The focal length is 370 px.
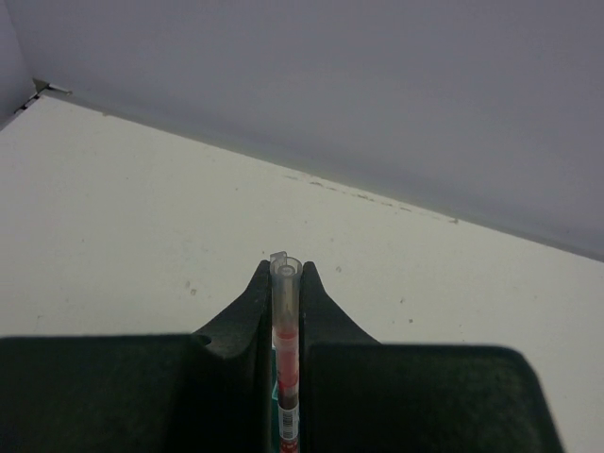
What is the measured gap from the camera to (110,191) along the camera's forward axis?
45.8cm

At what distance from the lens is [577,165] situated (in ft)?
1.780

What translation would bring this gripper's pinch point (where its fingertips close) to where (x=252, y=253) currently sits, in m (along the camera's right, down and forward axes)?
(-0.060, 0.005, 0.307)

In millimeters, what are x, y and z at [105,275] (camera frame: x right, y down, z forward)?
(-216, 49, 389)

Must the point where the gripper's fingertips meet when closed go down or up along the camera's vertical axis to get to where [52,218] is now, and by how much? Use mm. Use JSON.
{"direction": "up", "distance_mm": 37}

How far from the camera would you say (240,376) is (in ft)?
0.222

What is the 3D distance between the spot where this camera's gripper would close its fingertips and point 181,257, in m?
0.311

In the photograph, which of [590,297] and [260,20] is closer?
[260,20]

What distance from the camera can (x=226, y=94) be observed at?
533 millimetres

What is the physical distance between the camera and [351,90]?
500 mm

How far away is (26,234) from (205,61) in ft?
1.001

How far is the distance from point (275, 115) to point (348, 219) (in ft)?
0.620

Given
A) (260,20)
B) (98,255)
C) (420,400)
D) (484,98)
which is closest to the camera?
(420,400)

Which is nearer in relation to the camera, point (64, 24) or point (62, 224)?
point (62, 224)

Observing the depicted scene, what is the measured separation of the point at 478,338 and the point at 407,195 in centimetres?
25.0

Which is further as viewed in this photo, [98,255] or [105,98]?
[105,98]

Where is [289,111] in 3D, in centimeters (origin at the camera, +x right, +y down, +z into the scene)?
(-2.7, -17.2, 53.9)

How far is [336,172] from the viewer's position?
603 mm

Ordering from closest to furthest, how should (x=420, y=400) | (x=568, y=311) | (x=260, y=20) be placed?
(x=420, y=400)
(x=260, y=20)
(x=568, y=311)

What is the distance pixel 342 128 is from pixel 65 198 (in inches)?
14.79

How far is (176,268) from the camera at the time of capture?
1.364ft

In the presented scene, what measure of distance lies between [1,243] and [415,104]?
1.705 ft

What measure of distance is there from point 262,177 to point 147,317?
0.842ft

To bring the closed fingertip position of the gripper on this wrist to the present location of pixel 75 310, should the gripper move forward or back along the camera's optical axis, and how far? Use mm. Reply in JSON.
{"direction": "forward", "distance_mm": 210}

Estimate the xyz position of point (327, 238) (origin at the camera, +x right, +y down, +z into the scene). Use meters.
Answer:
(0.027, 0.012, 0.502)

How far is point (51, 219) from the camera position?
41.3 centimetres

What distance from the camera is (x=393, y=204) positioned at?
582mm
